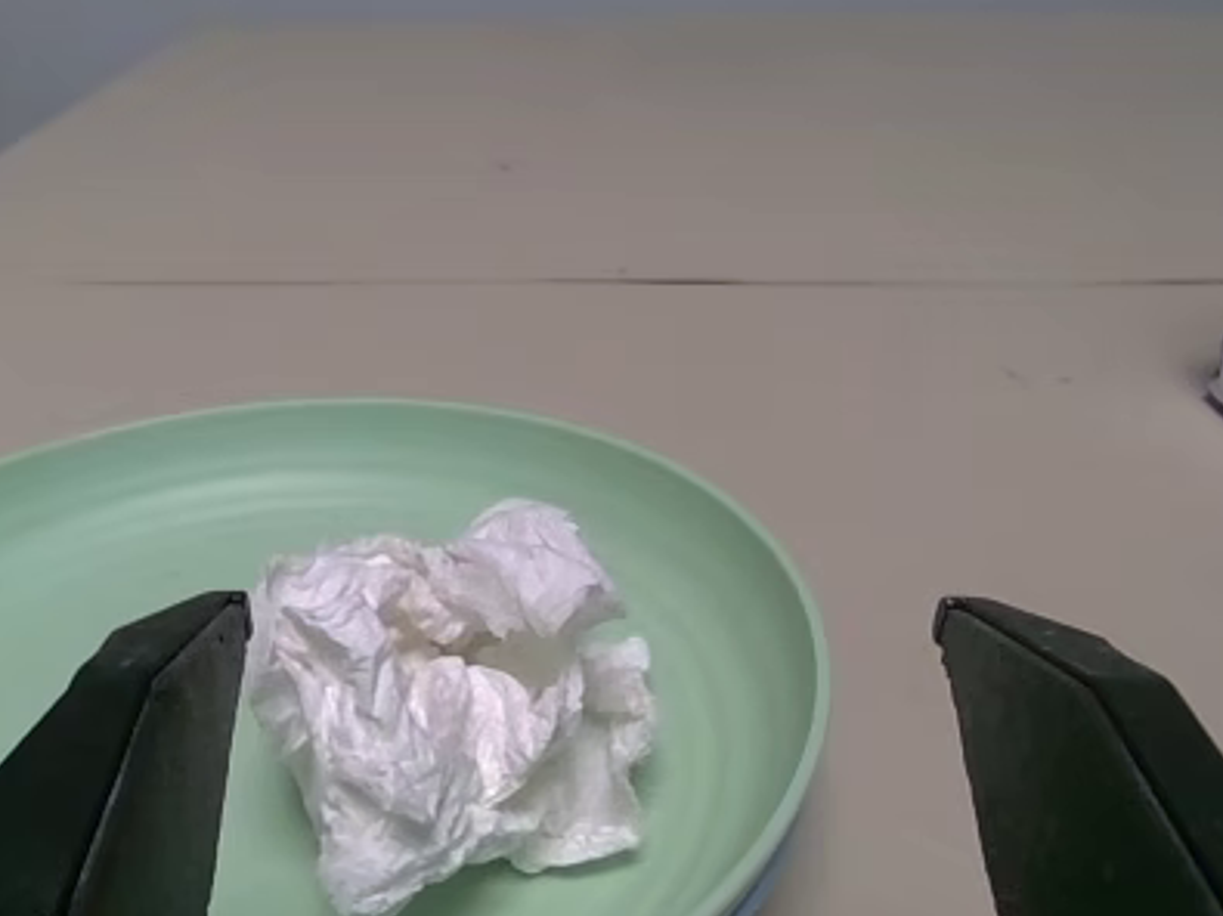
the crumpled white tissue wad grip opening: 4.5 cm.
